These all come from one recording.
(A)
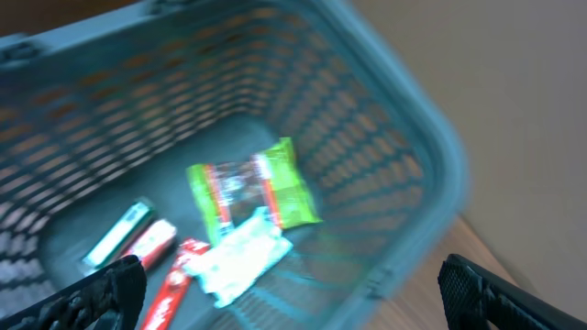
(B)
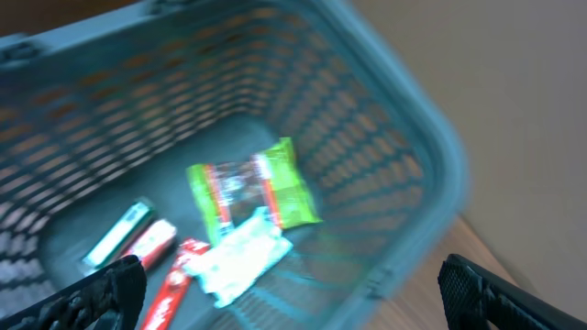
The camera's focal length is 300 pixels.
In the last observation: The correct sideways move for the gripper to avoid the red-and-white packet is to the right.
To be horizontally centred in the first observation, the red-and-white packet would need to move right.
